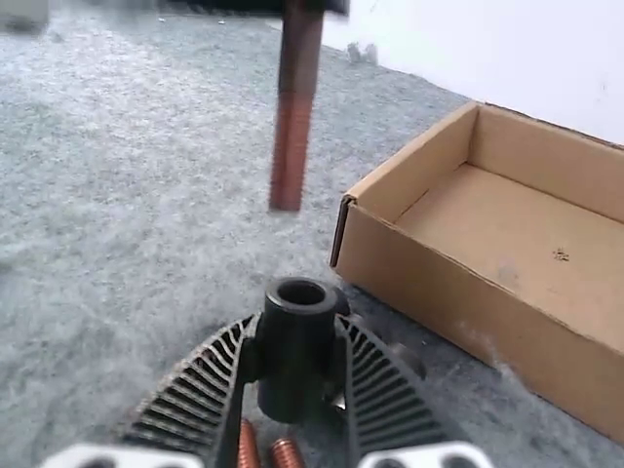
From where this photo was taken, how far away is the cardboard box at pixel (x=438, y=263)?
168 mm.

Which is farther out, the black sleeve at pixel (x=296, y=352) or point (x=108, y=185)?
Point (x=108, y=185).

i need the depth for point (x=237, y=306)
186 mm.

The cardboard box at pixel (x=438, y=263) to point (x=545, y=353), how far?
47 mm.

